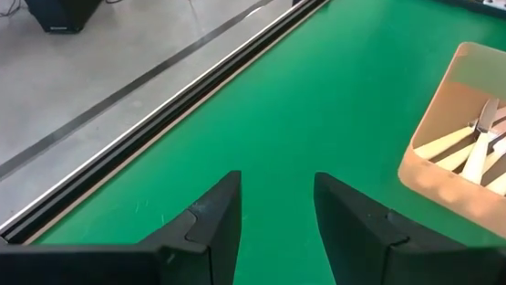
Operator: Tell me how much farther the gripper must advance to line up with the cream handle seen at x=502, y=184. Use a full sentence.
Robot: Along where the gripper points, the separation between its tips and the cream handle seen at x=502, y=184 is 20.6 cm.
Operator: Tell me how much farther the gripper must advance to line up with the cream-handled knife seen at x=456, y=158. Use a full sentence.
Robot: Along where the gripper points, the separation between its tips and the cream-handled knife seen at x=456, y=158 is 24.3 cm.
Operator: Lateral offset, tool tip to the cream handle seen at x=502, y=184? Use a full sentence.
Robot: In the left-right direction, the cream handle seen at x=502, y=184 is displaced from the claw by 28.4 cm to the right.
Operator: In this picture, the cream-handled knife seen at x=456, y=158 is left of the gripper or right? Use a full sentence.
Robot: Aligning the TCP with the cream-handled knife seen at x=456, y=158 requires a shift to the right.
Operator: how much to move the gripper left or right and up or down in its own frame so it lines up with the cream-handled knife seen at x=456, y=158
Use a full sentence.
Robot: The alignment correction needed for the cream-handled knife seen at x=456, y=158 in the end effector's frame is 25.0 cm to the right and 10.3 cm down.
